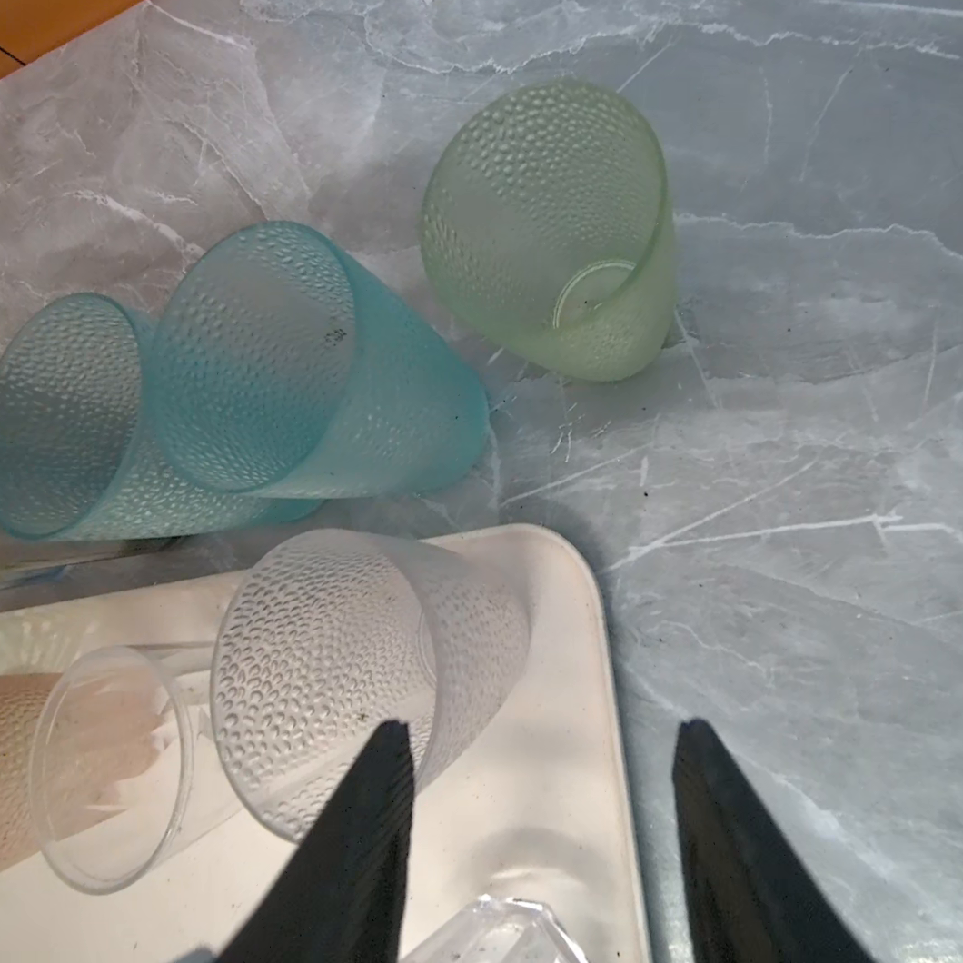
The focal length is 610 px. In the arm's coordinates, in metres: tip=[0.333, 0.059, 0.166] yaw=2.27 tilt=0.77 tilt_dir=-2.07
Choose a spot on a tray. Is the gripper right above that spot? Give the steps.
Tray: at (521, 816)
Going straight down, the gripper lands at: (679, 634)
Gap right in the picture ~ -0.064 m
Gap up in the picture ~ -0.064 m
Picture right, in the arm's axes = (cos(yaw), sin(yaw)) = (cos(2.27), sin(2.27)) = (-0.644, 0.765)
Picture up, in the arm's axes = (-sin(yaw), cos(yaw)) = (-0.765, -0.644)
Move = gap right * picture right + gap up * picture up = -0.064 * (-0.644, 0.765) + (-0.064) * (-0.765, -0.644) = (0.090, -0.008) m
Target = tip + move = (0.333, 0.059) + (0.090, -0.008) = (0.423, 0.051) m
Length of the move = sqrt(0.090**2 + (-0.008)**2) = 0.090 m
Lined up (within 0.02 m)? 0.090 >= 0.02, so no
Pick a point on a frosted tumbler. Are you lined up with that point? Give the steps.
Frosted tumbler: at (588, 278)
Going straight down, the gripper lands at: (679, 634)
Gap right in the picture ~ -0.032 m
Gap up in the picture ~ 0.142 m
Picture right, in the arm's axes = (cos(yaw), sin(yaw)) = (cos(2.27), sin(2.27)) = (-0.644, 0.765)
Picture up, in the arm's axes = (-sin(yaw), cos(yaw)) = (-0.765, -0.644)
Move = gap right * picture right + gap up * picture up = -0.032 * (-0.644, 0.765) + 0.142 * (-0.765, -0.644) = (-0.088, -0.116) m
Target = tip + move = (0.333, 0.059) + (-0.088, -0.116) = (0.245, -0.057) m
Length of the move = sqrt((-0.088)**2 + (-0.116)**2) = 0.146 m
Lined up (within 0.02 m)? 0.146 >= 0.02, so no
